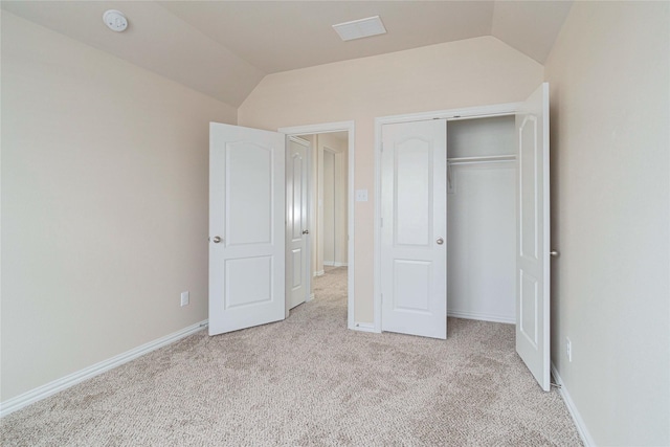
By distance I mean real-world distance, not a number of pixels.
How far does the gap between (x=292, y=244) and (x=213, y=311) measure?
1.17m

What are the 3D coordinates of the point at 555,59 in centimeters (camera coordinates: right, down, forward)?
(149, -111, 225)

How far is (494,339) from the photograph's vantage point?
291 cm

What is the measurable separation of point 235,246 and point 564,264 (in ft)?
8.48

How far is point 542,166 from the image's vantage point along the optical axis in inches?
79.2

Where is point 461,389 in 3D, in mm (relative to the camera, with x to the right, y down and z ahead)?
(791, 1044, 2086)

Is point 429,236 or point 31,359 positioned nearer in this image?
point 31,359

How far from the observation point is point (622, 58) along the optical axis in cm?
127

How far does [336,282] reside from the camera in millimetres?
5441

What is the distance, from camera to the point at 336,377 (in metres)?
2.26

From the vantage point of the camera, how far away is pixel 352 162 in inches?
125

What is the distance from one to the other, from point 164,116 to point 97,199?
93cm

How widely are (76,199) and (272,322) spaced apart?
198cm

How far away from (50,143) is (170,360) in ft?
5.58

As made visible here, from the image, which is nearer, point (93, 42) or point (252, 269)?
point (93, 42)

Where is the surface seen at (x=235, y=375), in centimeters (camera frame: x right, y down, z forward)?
(-69, 105, 230)

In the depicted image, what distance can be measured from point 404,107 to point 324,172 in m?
3.92

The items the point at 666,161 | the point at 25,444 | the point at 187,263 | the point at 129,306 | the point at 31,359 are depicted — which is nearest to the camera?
the point at 666,161

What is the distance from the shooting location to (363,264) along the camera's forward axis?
10.4ft

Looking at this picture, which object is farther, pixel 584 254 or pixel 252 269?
pixel 252 269

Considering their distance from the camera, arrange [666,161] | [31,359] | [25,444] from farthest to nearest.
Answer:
[31,359]
[25,444]
[666,161]

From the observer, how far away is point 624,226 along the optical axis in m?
1.24

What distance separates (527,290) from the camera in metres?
2.34
